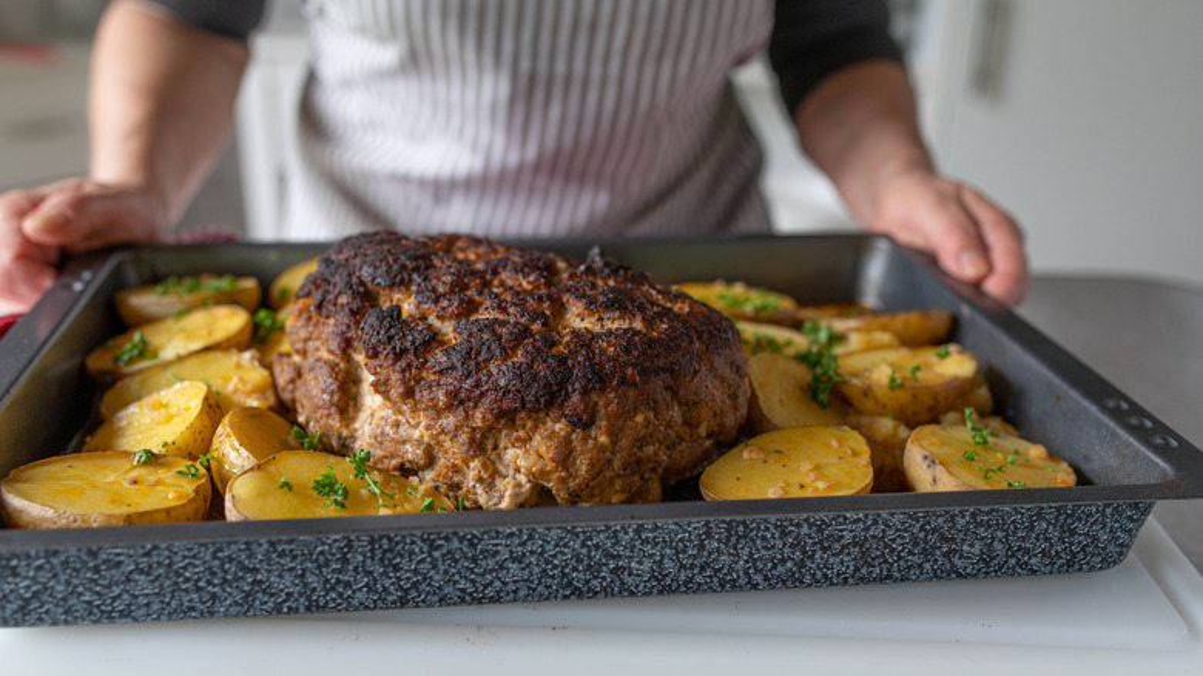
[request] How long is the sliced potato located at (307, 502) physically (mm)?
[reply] 77 mm
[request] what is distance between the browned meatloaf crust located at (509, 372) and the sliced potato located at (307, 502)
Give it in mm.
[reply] 81 mm
